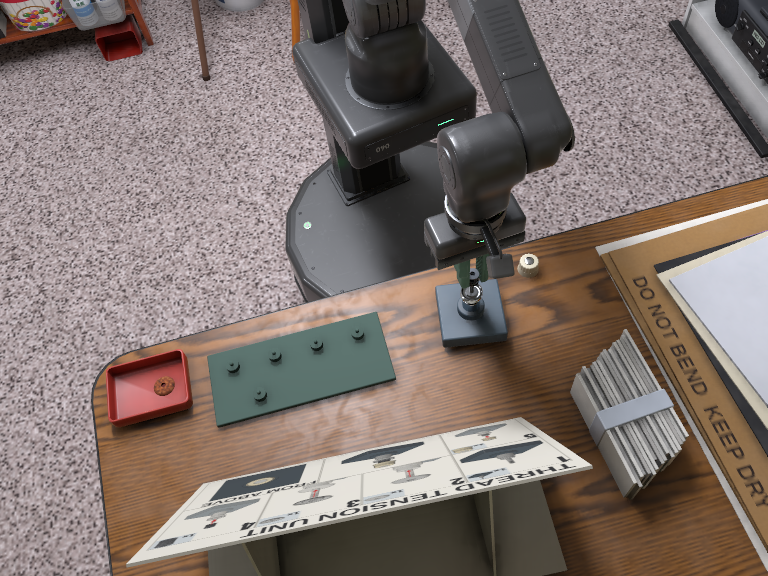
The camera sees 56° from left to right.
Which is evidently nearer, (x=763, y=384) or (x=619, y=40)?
(x=763, y=384)

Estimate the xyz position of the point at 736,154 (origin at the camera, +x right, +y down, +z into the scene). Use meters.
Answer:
(1.038, -0.393, 2.132)

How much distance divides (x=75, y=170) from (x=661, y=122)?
184.2 cm

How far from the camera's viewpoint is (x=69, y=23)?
245.6 cm

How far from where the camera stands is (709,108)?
223.3 cm

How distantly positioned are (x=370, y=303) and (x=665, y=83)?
168.3 centimetres

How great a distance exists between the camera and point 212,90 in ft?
8.05

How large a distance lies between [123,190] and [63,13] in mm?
719

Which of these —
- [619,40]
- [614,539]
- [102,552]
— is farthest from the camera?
[619,40]

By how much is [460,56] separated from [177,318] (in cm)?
127.8

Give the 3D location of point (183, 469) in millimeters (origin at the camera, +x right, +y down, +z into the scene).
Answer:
(-263, 238, 951)

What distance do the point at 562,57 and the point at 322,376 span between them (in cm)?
179.3

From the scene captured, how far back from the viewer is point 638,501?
0.88 meters

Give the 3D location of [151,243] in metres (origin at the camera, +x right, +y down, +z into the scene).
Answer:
(-0.685, -0.131, 2.134)

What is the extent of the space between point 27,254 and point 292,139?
867 mm

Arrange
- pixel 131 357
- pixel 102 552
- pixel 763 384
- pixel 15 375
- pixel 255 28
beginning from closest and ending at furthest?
1. pixel 763 384
2. pixel 131 357
3. pixel 102 552
4. pixel 15 375
5. pixel 255 28

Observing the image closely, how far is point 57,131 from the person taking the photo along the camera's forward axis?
2410mm

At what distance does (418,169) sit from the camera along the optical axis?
6.146 ft

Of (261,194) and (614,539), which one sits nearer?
(614,539)

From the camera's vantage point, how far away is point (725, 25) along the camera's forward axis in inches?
87.90

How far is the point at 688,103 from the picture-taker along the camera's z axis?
225.1cm

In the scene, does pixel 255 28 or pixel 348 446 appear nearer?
pixel 348 446

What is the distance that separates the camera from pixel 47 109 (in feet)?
8.10
